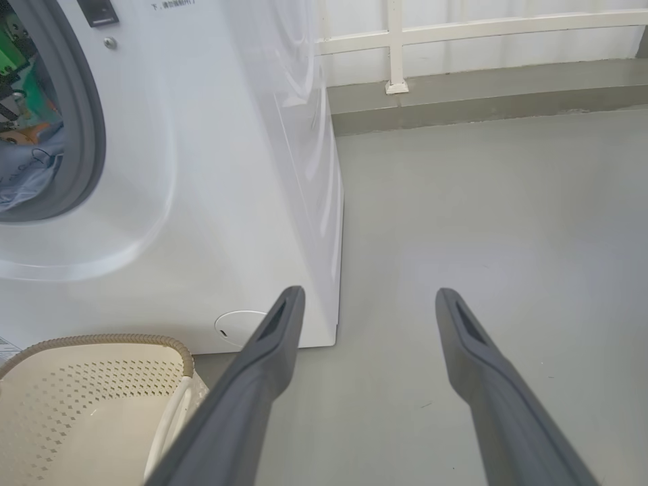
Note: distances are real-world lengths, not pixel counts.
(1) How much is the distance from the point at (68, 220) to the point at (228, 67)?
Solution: about 26.7 cm
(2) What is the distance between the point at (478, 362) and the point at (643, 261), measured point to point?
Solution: about 66.1 cm
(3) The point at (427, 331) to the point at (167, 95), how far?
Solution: about 44.1 cm
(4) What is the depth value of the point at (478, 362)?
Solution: about 6.9 cm
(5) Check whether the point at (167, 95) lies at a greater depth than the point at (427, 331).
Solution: no
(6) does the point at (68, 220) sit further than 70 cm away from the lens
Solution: no
